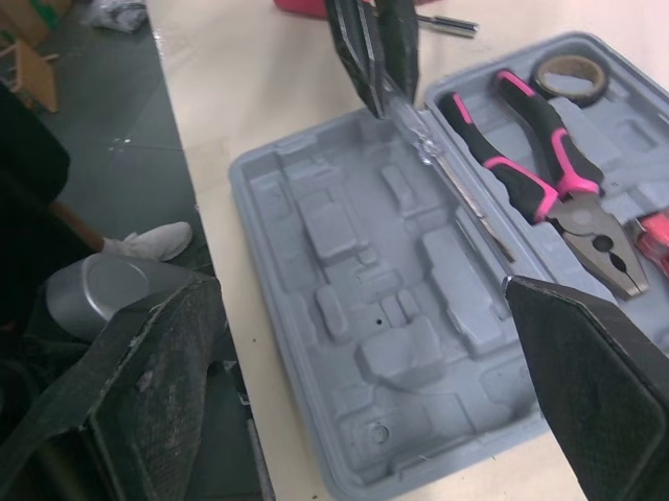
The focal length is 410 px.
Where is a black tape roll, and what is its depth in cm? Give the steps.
Position in the image: (570, 65)
Edge pixels: (534, 69), (607, 88)
Size in pixels = sqrt((607 - 534)^2 + (88 - 69)^2) = 75 px
Physical size ≈ 4.4 cm
Distance from the camera = focal length * physical size / size in pixels = 410 * 4.4 / 75 = 24.1 cm
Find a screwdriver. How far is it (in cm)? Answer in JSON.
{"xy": [446, 25], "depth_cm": 31.1}
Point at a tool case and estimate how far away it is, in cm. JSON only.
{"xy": [382, 277], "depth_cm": 21.0}
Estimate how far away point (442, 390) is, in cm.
18.0
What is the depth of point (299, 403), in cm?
18.3
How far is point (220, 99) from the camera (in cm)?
31.3
